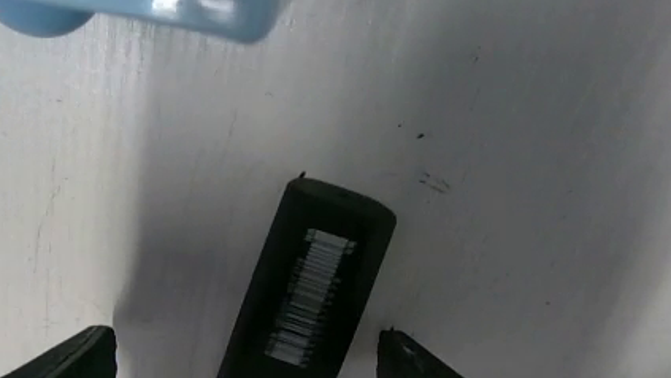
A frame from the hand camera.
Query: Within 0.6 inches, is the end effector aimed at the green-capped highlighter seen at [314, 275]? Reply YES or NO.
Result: NO
